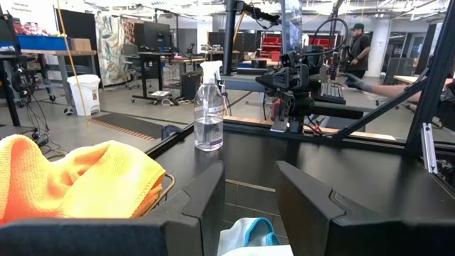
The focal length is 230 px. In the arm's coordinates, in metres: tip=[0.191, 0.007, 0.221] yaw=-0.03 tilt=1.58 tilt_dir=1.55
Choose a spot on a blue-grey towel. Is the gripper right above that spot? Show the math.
Blue-grey towel: at (248, 231)
Spot straight below the gripper: below the image
Gap right in the image ≈ 0.019 m
Gap up in the image ≈ 0.102 m
Image right, in the arm's axes = (cos(yaw), sin(yaw)) = (cos(-0.03), sin(-0.03)) = (1.000, -0.030)
Image up, in the arm's axes = (-sin(yaw), cos(yaw)) = (0.030, 1.000)
Move = gap right × image right + gap up × image up = 0.019 × (1.000, -0.030) + 0.102 × (0.030, 1.000) = (0.022, 0.101) m
Target = tip + move = (0.191, 0.007) + (0.022, 0.101) = (0.213, 0.108) m
Length of the move = √(0.022² + 0.101²) = 0.103 m
Lined up (within 0.02 m)? 0.103 ≥ 0.02, so no
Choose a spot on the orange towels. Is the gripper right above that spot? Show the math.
Orange towels: at (78, 177)
Spot straight below the gripper: below the image
Gap right in the image ≈ -0.158 m
Gap up in the image ≈ 0.104 m
Image right, in the arm's axes = (cos(yaw), sin(yaw)) = (cos(-0.03), sin(-0.03)) = (1.000, -0.030)
Image up, in the arm's axes = (-sin(yaw), cos(yaw)) = (0.030, 1.000)
Move = gap right × image right + gap up × image up = -0.158 × (1.000, -0.030) + 0.104 × (0.030, 1.000) = (-0.155, 0.109) m
Target = tip + move = (0.191, 0.007) + (-0.155, 0.109) = (0.036, 0.116) m
Length of the move = √((-0.155)² + 0.109²) = 0.189 m
Lined up (within 0.02 m)? 0.189 ≥ 0.02, so no
